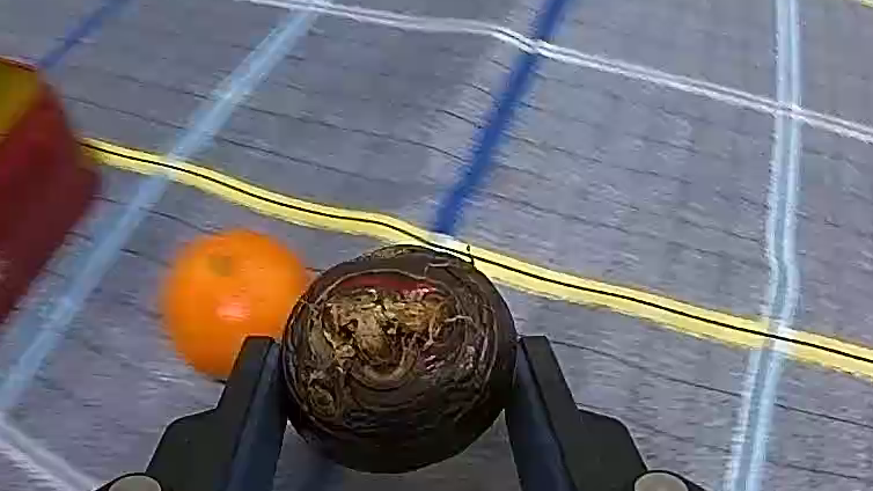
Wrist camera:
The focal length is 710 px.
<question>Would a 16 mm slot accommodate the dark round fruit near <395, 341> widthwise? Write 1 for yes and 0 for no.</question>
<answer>0</answer>
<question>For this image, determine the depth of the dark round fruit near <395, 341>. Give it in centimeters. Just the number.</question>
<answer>10.4</answer>
